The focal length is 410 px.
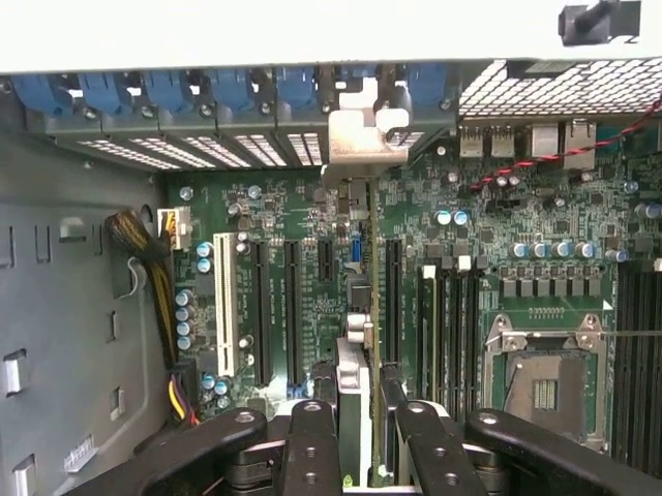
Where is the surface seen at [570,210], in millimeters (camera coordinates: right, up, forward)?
(147, 26, 247)

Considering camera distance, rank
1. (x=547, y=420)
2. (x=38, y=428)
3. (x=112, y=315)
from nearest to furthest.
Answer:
1. (x=38, y=428)
2. (x=112, y=315)
3. (x=547, y=420)

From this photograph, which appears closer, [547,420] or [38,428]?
[38,428]

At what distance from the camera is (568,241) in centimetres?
24.8

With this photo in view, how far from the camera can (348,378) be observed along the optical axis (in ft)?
0.440

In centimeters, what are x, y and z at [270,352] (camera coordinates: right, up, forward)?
(-3.7, -6.2, 25.4)

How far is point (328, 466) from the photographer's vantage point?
0.257ft

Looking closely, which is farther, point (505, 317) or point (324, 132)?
point (505, 317)

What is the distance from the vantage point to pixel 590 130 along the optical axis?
0.707 ft

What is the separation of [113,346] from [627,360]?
0.297 m

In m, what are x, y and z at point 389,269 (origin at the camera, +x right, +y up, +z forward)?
(0.036, -0.010, 0.248)

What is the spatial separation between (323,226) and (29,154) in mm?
149

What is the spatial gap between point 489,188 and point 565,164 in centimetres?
4.1

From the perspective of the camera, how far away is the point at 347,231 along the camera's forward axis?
24.9 cm

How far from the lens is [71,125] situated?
139 millimetres

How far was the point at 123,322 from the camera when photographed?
0.680ft

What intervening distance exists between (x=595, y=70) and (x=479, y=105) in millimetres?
51

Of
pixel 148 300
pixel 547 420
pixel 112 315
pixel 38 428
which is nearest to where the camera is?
pixel 38 428

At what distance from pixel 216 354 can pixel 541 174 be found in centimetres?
22.5

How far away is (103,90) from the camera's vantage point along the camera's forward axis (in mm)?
125

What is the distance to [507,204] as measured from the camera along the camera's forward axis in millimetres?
234

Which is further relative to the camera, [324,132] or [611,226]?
[611,226]

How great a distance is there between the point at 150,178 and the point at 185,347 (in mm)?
103
